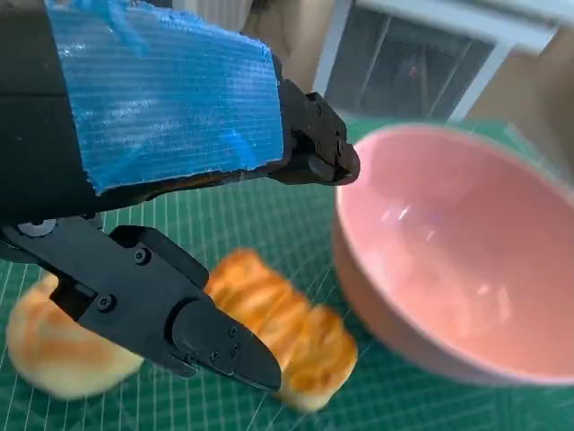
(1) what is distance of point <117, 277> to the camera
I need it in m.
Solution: 0.076 meters
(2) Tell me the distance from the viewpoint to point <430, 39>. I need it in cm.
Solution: 105.1 centimeters
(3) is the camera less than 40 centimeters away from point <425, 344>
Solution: yes
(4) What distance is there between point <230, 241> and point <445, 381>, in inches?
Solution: 7.7 inches
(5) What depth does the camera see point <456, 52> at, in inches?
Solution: 41.9 inches
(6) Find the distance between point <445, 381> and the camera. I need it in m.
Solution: 0.255 meters
